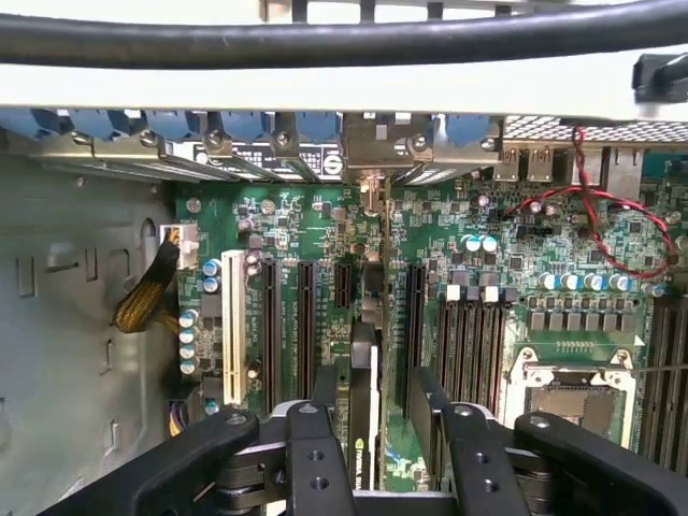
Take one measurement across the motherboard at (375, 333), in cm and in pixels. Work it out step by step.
True size ≈ 27.3 cm
Edge pixels: (179, 342), (652, 322)
Size in pixels = sqrt((652 - 179)^2 + (342 - 322)^2) = 473 px
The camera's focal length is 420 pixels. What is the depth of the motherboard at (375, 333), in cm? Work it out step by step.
Distance = focal length * true size / size in pixels = 420 * 27.3 / 473 = 24.2 cm
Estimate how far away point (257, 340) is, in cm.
24.5
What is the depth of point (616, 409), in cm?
24.8
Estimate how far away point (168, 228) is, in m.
0.216
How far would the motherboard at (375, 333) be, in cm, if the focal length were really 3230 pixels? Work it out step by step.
Distance = focal length * true size / size in pixels = 3230 * 27.3 / 473 = 186.4 cm
